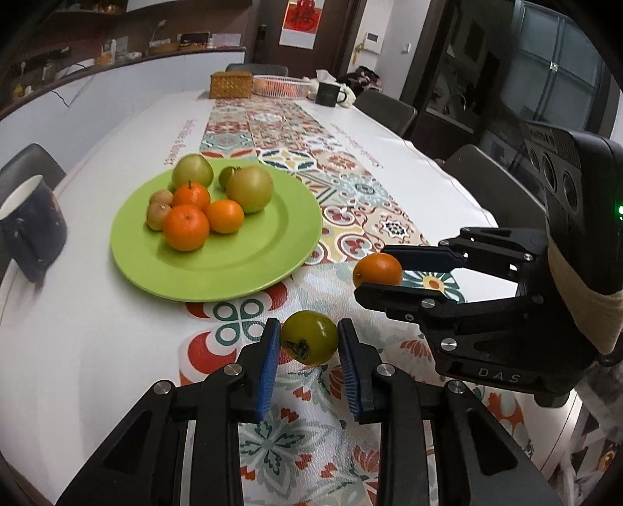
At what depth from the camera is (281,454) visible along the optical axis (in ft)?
0.372

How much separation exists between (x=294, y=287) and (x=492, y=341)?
0.508 feet

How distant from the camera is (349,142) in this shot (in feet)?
1.622

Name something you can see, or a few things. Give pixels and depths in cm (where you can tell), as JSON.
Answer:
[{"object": "patterned tile runner", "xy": [296, 148], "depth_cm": 40.5}, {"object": "orange tangerine", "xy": [377, 269], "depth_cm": 14.7}, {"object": "dark mug", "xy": [33, 230]}, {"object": "table", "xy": [117, 311], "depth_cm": 14.7}, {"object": "smooth olive-green fruit", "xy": [309, 341], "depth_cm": 11.1}]

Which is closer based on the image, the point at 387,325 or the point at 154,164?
the point at 387,325

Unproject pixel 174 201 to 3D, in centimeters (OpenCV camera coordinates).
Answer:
(-13.0, -6.1, 20.0)

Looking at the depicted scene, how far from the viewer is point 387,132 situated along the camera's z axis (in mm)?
680

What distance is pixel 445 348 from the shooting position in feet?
0.277

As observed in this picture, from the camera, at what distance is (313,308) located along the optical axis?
19.1 cm

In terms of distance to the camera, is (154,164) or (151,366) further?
(154,164)

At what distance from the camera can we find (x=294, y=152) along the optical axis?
1.281 feet

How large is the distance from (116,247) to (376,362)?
219 mm

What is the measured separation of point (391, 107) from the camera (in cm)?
74.2

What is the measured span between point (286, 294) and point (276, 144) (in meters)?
0.328

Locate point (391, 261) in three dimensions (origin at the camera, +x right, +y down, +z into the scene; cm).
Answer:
(5.5, -0.2, 15.1)

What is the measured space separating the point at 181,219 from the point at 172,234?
0.047 feet

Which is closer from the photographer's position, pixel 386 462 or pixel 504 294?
pixel 386 462

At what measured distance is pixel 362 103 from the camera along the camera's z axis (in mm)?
865
